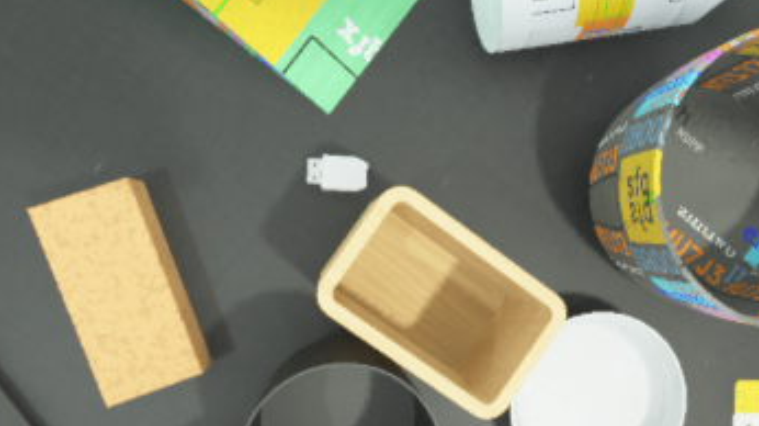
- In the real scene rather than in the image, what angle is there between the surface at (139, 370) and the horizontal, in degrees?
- 0 deg
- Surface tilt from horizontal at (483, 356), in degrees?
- 90 deg
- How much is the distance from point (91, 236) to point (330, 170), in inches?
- 4.8 inches
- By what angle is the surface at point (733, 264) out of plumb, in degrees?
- 89 deg
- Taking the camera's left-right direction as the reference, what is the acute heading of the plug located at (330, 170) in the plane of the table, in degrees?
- 4 deg
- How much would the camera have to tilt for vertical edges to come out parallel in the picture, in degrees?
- 85 deg
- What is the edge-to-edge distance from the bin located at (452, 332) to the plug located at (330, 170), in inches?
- 0.3 inches
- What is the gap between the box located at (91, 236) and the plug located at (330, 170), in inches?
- 3.2 inches
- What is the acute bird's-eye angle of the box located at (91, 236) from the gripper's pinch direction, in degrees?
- 71 deg
